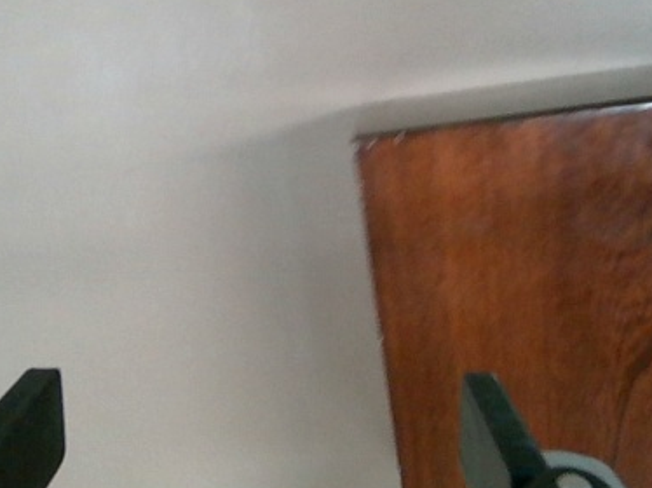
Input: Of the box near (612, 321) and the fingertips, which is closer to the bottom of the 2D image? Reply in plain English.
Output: The fingertips are closer to the bottom edge than the box near (612, 321).
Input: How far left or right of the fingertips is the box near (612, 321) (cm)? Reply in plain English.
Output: Lining my fingers up with the box near (612, 321) takes a sideways move of 17.6 cm to the right.
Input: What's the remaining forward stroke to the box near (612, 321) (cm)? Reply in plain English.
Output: The axial distance from the jaws to the box near (612, 321) is 19.3 cm.
